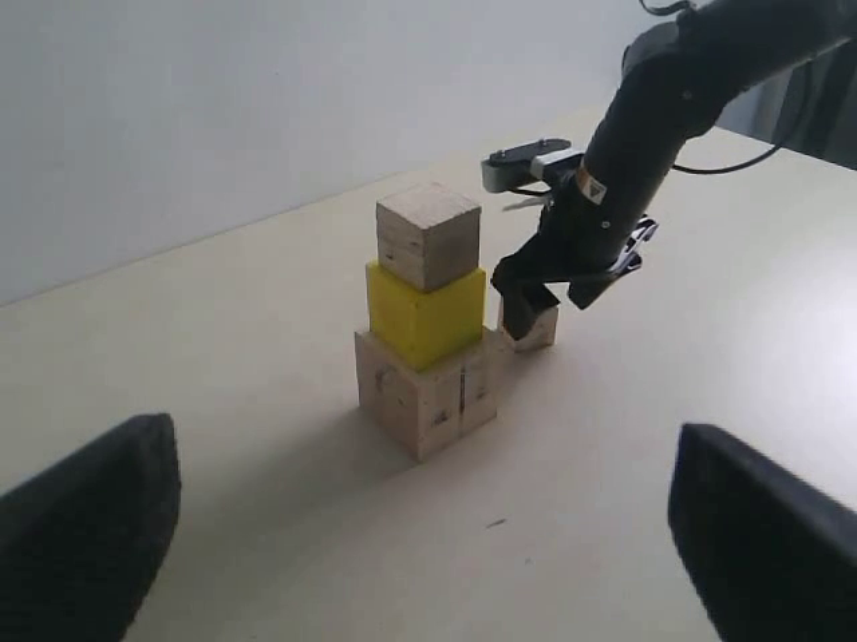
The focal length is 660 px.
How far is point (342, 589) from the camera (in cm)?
40.7
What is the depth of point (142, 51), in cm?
62.3
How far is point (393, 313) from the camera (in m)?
0.446
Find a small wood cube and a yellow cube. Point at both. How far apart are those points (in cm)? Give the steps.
Small wood cube: pixel (426, 224), depth ≈ 40.4 cm
Yellow cube: pixel (426, 327), depth ≈ 43.4 cm
Gap in the image plane ≈ 6.5 cm
Depth gap = 43.4 - 40.4 = 3.0 cm
Total distance = sqrt(gap in the image plane^2 + depth gap^2) = sqrt(6.5^2 + 3.0^2) = 7.2 cm
